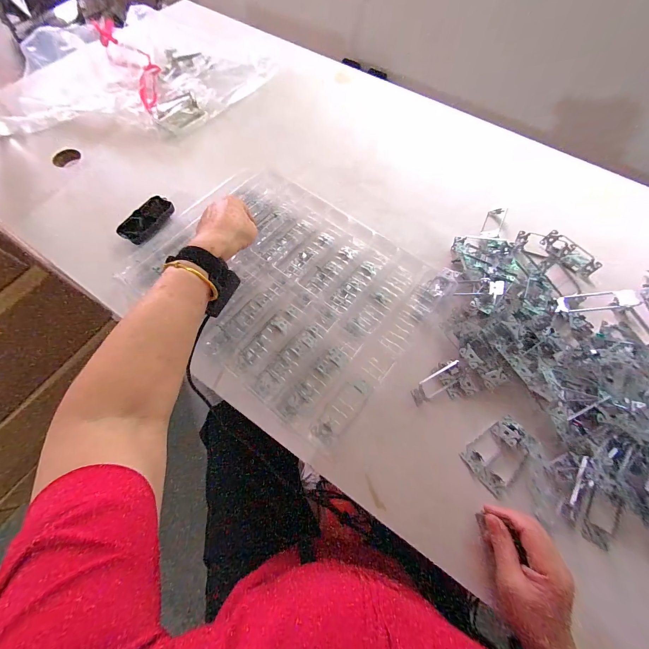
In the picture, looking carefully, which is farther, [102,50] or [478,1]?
[478,1]

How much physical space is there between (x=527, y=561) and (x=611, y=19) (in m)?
1.70

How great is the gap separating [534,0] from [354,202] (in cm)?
128.5

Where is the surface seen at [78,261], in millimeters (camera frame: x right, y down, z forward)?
(-453, -117, 518)

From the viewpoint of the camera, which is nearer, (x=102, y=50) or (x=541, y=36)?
(x=102, y=50)

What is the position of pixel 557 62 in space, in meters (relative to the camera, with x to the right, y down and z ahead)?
(0.992, -1.115, 1.199)

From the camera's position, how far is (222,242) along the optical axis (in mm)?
345

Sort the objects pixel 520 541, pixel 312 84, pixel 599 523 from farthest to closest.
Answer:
1. pixel 312 84
2. pixel 599 523
3. pixel 520 541

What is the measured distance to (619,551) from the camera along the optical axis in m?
0.36

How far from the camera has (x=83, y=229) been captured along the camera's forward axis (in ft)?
1.79

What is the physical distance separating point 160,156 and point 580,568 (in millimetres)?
1044

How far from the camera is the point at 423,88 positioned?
4.870ft

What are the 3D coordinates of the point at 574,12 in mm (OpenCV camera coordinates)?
(911, -1139, 1027)

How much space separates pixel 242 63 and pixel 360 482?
1.04m

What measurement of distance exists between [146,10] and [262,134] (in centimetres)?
50.0

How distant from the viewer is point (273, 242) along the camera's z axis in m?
0.53

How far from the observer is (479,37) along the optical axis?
1.25m

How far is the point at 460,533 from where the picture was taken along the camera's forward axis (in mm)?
368

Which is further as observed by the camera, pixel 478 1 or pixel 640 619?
pixel 478 1

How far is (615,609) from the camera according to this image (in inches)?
13.60

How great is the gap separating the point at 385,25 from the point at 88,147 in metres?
1.49

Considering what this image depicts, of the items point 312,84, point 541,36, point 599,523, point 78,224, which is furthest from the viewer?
point 541,36

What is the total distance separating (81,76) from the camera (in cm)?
71.5
